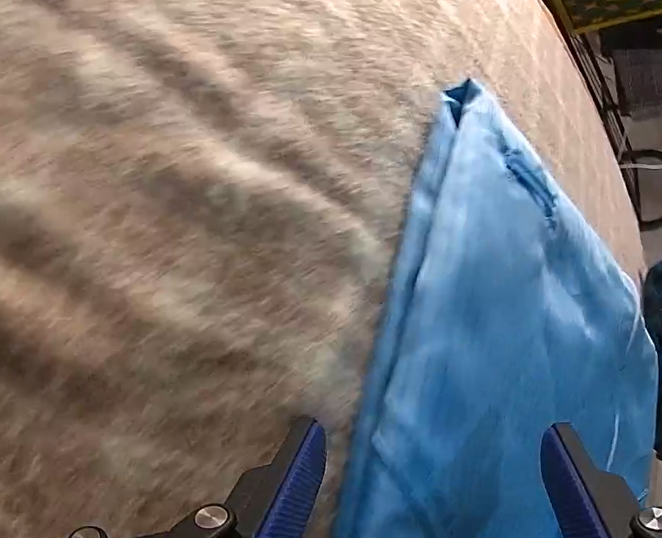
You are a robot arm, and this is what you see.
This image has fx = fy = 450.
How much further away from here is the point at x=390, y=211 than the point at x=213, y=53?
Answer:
39 millimetres
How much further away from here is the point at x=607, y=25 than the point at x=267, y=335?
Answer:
592 millimetres
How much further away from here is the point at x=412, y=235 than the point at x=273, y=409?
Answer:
41 millimetres
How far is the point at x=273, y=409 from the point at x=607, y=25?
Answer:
983 millimetres
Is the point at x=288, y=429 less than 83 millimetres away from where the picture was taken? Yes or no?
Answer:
no
